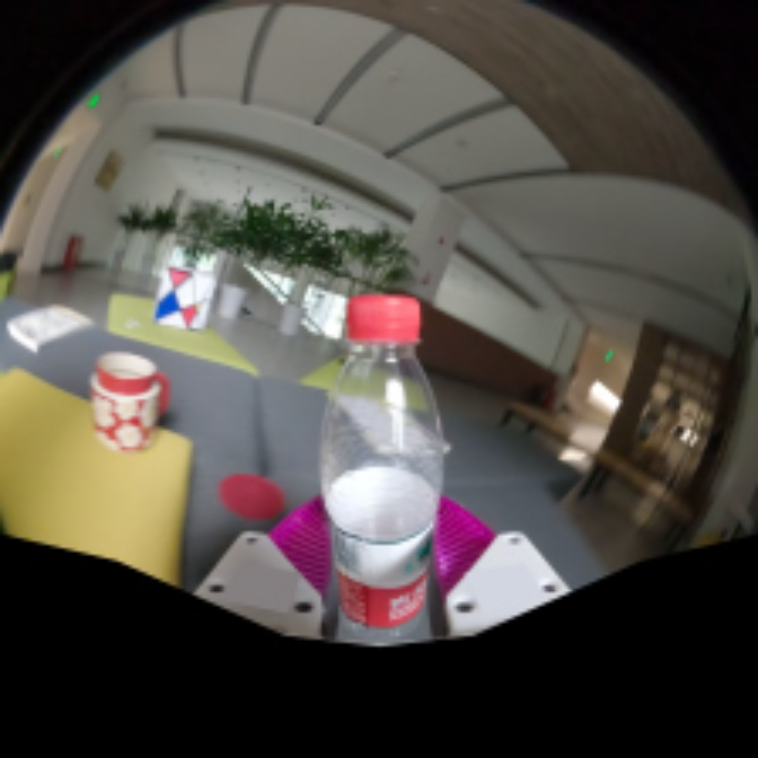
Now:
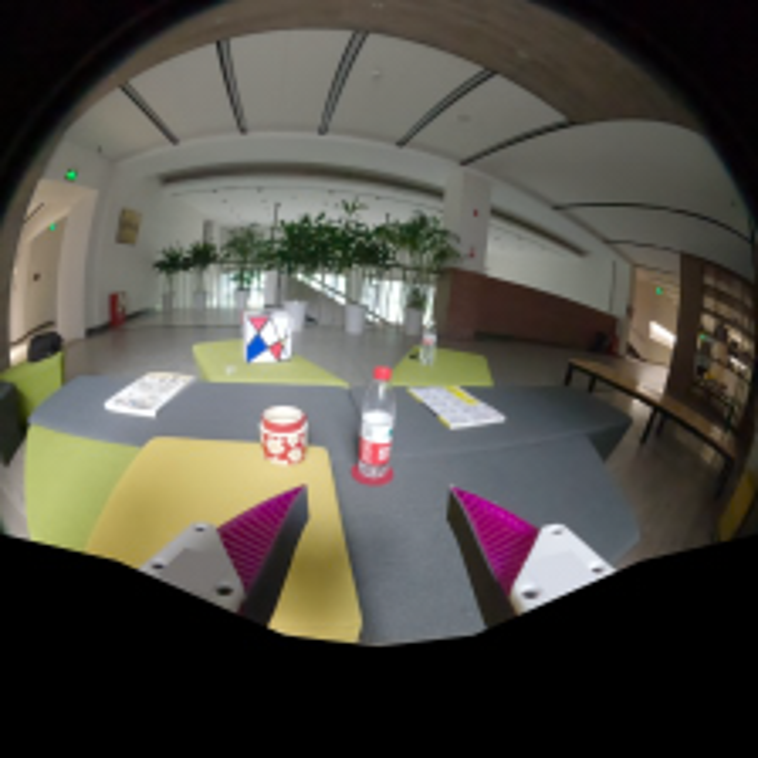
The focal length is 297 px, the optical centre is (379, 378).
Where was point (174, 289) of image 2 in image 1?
[128, 248]
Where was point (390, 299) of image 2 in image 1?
[331, 312]
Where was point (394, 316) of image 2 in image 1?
[331, 329]
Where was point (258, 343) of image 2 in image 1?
[171, 302]
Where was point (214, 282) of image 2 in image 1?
[167, 252]
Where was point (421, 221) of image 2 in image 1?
[384, 235]
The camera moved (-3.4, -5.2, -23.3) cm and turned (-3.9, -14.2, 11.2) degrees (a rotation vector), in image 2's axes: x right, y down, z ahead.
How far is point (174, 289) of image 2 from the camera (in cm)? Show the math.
Match in image 1: (128, 248)
Lens distortion: too large to triangulate
Depth ≈ 538.4 cm
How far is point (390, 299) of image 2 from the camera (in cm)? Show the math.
Match in image 1: (331, 312)
Lens distortion: small
Without the rotation = (331, 312) rotated by (3.9, 14.2, -11.2) degrees = (391, 295)
Shift in y = 295 − 299 = -4 px, too small to triangulate
Depth ≈ 573.7 cm
